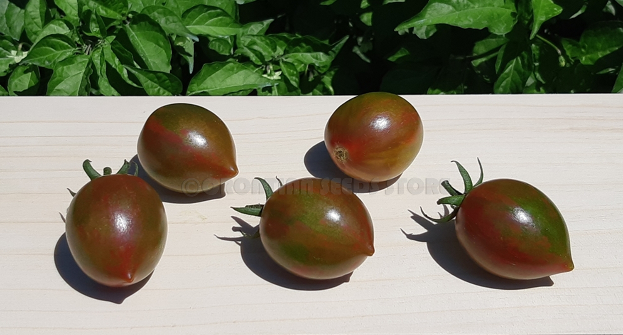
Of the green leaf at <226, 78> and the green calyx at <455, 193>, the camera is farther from the green leaf.
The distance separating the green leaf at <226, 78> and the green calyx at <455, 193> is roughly 149 mm.
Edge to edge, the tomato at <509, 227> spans 33 mm.
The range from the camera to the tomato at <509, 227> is 295 mm.
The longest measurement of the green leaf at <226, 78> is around 41 mm.
